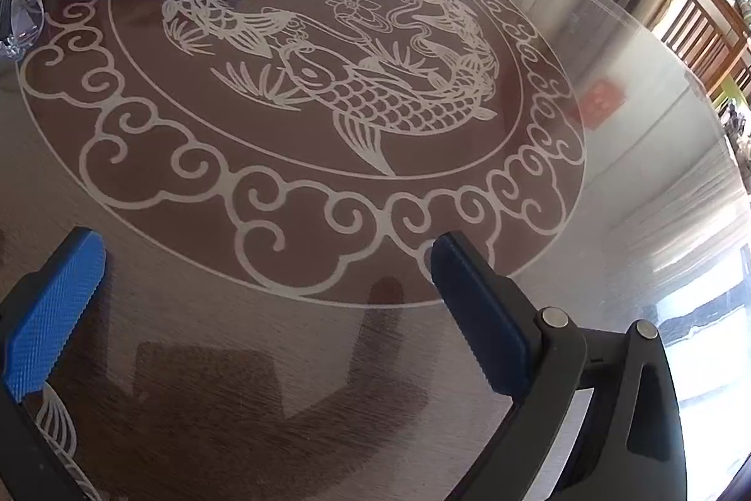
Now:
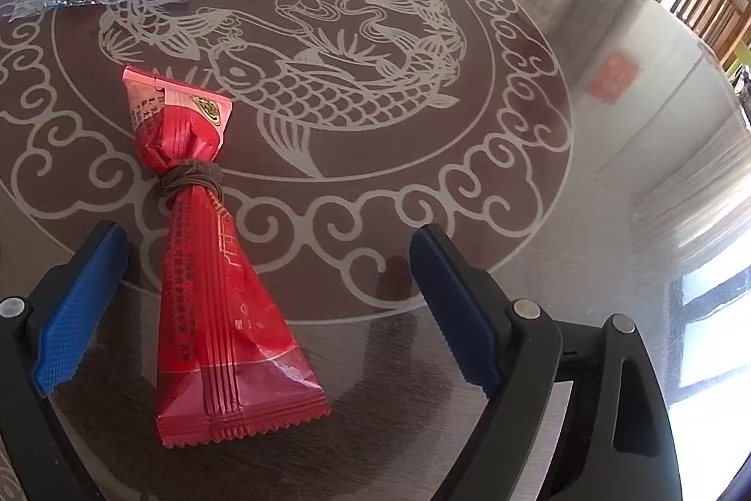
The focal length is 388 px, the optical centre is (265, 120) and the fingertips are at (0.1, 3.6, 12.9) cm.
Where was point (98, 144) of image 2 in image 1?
[178, 134]
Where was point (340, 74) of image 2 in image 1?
[400, 82]
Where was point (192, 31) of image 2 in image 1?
[260, 29]
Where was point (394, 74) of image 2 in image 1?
[443, 86]
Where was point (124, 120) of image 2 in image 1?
[203, 111]
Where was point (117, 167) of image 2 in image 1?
[201, 158]
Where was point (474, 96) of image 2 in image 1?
[509, 111]
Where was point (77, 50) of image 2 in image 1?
[140, 36]
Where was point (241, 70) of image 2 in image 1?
[312, 71]
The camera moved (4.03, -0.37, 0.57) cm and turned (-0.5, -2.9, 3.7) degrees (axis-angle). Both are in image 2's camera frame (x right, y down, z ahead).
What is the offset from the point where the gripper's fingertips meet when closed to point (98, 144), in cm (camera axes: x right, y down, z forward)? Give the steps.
In image 1: (178, 134)
Lens distortion: too large to triangulate
Depth by eye ≈ 14.3 cm
Right of the camera ≈ -6.6 cm
Down from the camera ≈ 1.0 cm
Offset = (right, down, depth) - fingertips = (-6.6, 1.0, 14.3) - (0.1, 3.6, 12.9) = (-6.7, -2.6, 1.4) cm
Is that point where the fingertips would close? no
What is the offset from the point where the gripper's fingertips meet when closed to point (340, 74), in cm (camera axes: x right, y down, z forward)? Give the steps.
In image 1: (400, 82)
Lens distortion: small
Without the rotation = (400, 82) rotated by (0.5, 2.9, -3.7) degrees = (420, 68)
Shift in x = 420 - 340 = 80 px
Pixels from centre = 420 - 265 = 155 px
Depth = (focal length × move right - pixels from centre × move ahead) / shift = (388 × 4.03 - 155 × 0.57) / 80 = (1563.64 - 88.35) / 80 = 1475.29 / 80 = 18.4 cm
Right of the camera = (x - centre x) × depth / focal length = (340 - 265) × 18.4 / 388 = 3.6 cm
Down from the camera = (y - centre y) × depth / focal length = (74 - 120) × 18.4 / 388 = -2.2 cm
Offset = (right, down, depth) - fingertips = (3.6, -2.2, 18.4) - (0.1, 3.6, 12.9) = (3.5, -5.8, 5.5) cm
Is that point where the fingertips would close? no
